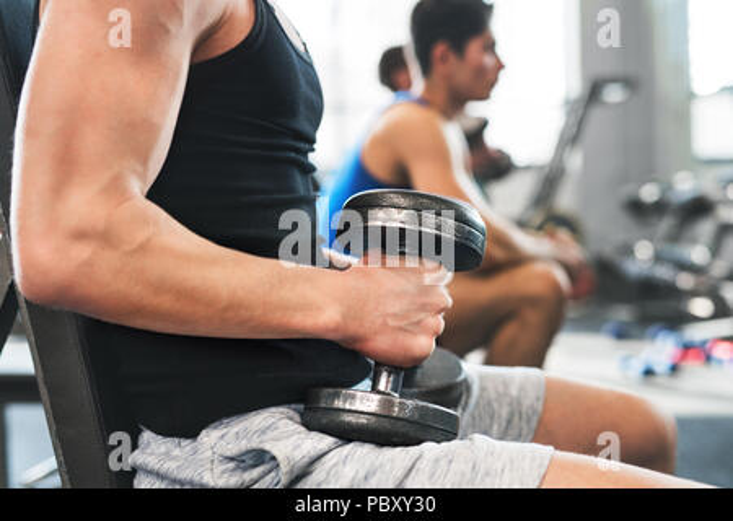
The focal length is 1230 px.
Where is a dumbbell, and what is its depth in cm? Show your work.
Position in the image: (388, 380)
Edge pixels: (372, 442), (424, 194)
Apparent size = √((424 - 372)² + (442 - 194)²) = 253 px
True size ≈ 22.6 cm
Distance from the camera = focal length × true size / apparent size = 1230 × 22.6 / 253 = 109.9 cm
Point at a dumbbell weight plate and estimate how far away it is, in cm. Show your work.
Position in the image: (378, 417)
Edge pixels: (305, 409), (456, 427)
Apparent size = √((456 - 305)² + (427 - 409)²) = 152 px
True size ≈ 13.6 cm
Distance from the camera = focal length × true size / apparent size = 1230 × 13.6 / 152 = 110.1 cm
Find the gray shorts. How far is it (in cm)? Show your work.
Position in the image: (362, 463)
Edge pixels: (134, 466), (548, 446)
Apparent size = √((548 - 134)² + (466 - 446)²) = 414 px
True size ≈ 37.1 cm
Distance from the camera = focal length × true size / apparent size = 1230 × 37.1 / 414 = 110.2 cm
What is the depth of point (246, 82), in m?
1.133
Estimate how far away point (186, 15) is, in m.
1.050
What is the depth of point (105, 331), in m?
1.179
